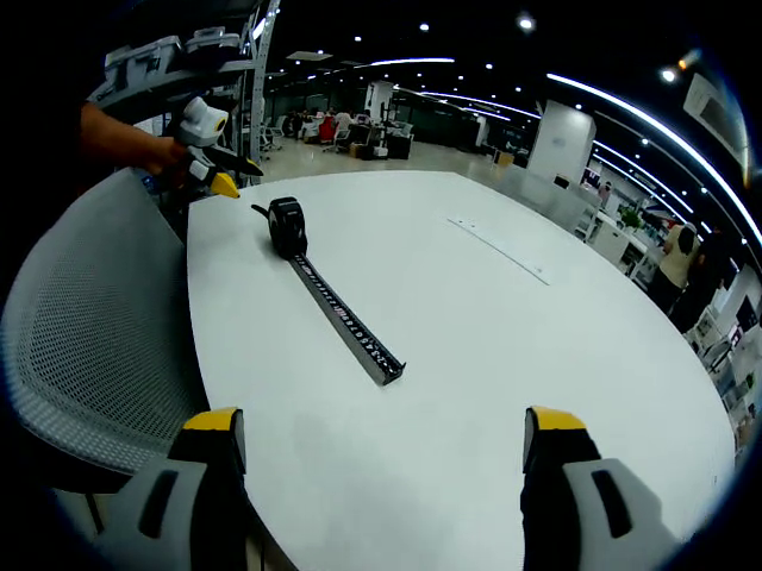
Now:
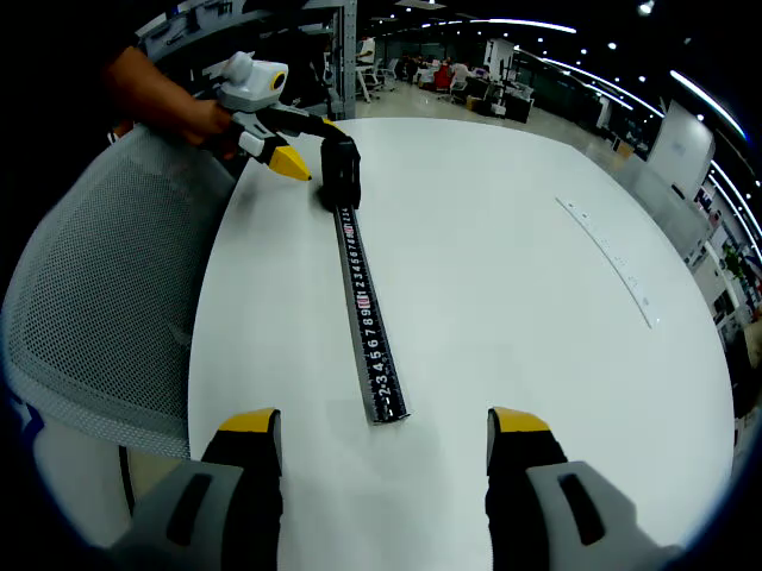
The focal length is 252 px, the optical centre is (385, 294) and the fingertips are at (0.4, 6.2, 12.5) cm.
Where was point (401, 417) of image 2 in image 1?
[399, 372]
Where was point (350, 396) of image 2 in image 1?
[353, 379]
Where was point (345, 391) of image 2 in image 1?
[347, 379]
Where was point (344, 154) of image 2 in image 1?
[293, 212]
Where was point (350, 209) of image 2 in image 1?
[301, 255]
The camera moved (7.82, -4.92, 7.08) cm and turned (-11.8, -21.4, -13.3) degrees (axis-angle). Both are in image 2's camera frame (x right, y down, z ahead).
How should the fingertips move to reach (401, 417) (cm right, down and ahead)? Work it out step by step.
Match in image 1: (399, 372)
Lens distortion: too large to triangulate
Depth ~ 16.1 cm
Right of the camera ~ 1.1 cm
Down from the camera ~ 8.6 cm
From the fingertips = (right, down, depth) - fingertips = (1.1, 8.6, 16.1) - (0.4, 6.2, 12.5) = (0.7, 2.4, 3.6) cm
Between the fingers? no
